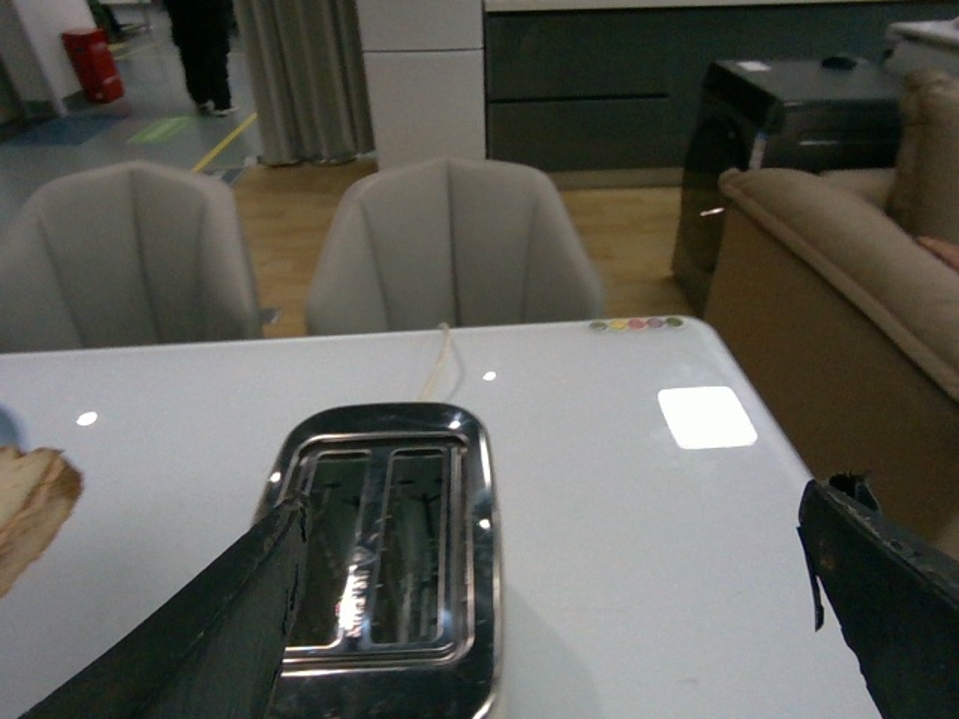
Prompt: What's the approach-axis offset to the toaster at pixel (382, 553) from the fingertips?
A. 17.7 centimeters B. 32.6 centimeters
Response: A

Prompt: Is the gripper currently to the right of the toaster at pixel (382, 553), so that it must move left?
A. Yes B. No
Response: A

